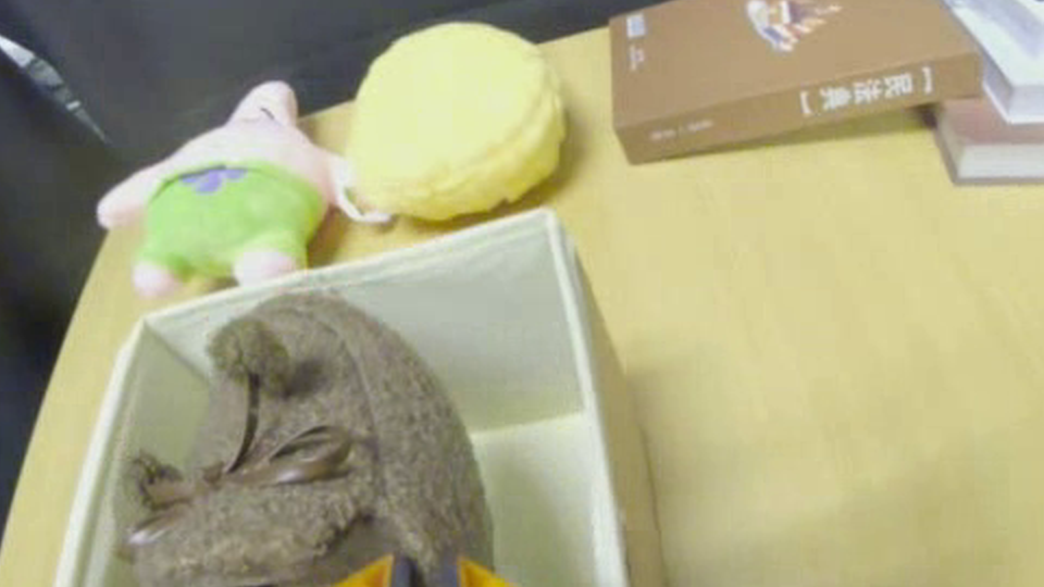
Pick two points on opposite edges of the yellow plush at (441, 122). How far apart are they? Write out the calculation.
Real size ≈ 14.7 cm
Edges: (351, 132), (561, 109)
Apparent size = √((561 − 351)² + (132 − 109)²) = 211 px
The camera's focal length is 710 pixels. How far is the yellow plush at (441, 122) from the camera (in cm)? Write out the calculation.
Depth = focal length × real size ÷ apparent size = 710 × 14.7 ÷ 211 = 49.5 cm
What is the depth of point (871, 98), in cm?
40.0
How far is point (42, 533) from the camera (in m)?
0.493
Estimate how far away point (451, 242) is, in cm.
27.3
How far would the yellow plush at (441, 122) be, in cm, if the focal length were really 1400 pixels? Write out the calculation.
Depth = focal length × real size ÷ apparent size = 1400 × 14.7 ÷ 211 = 97.5 cm
